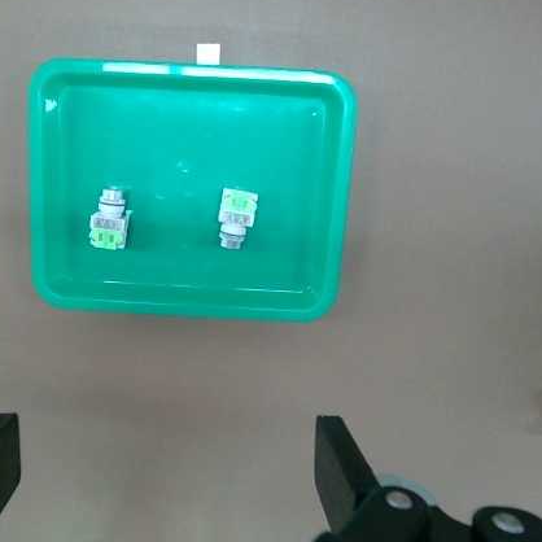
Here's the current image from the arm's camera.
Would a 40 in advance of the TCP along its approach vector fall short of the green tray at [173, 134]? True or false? False
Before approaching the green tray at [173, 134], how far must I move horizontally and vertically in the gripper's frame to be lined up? Left 0.8 in, up 5.5 in
